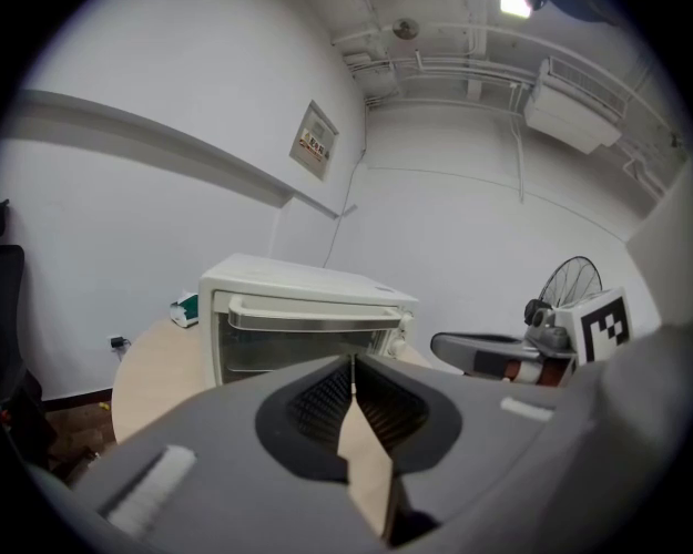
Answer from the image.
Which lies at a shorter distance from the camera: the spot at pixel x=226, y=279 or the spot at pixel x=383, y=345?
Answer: spot at pixel x=226, y=279
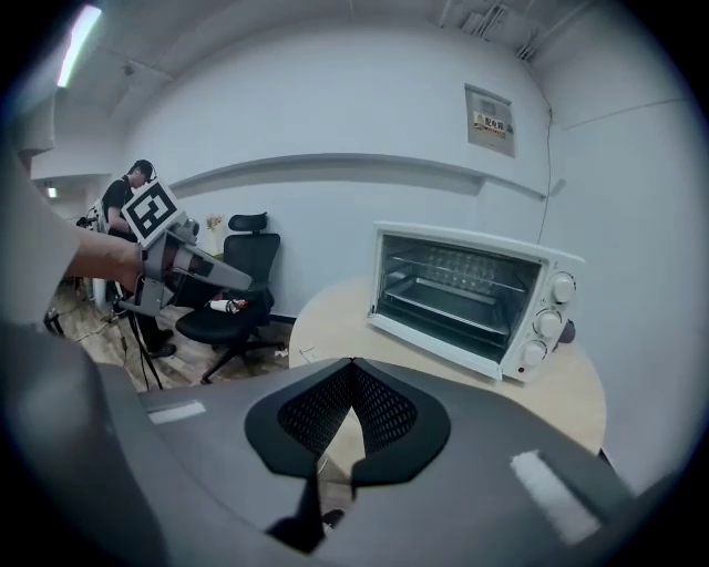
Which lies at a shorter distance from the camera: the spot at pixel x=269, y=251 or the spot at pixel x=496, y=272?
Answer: spot at pixel x=496, y=272
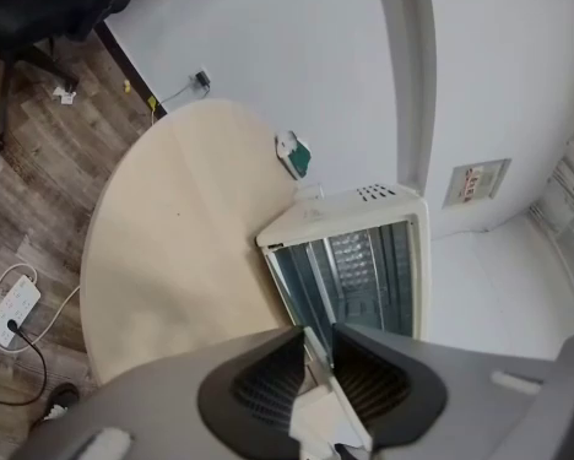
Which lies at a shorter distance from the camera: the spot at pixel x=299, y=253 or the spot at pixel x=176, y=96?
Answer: spot at pixel x=299, y=253
